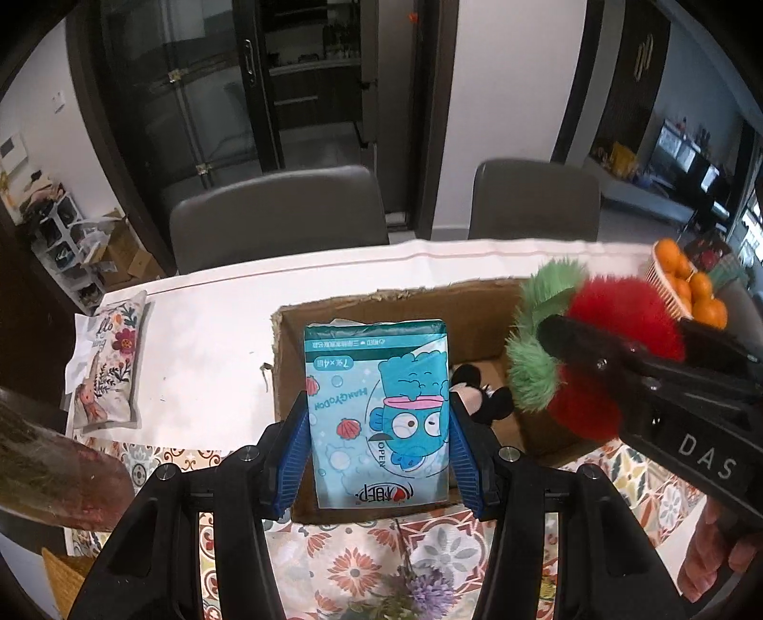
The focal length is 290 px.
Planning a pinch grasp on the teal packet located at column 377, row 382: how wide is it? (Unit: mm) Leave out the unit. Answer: 49
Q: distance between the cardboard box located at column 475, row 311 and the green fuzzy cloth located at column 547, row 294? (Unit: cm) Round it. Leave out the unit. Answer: 13
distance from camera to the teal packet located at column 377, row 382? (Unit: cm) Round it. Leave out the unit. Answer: 10
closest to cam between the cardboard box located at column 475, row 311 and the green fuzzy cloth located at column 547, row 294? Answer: green fuzzy cloth
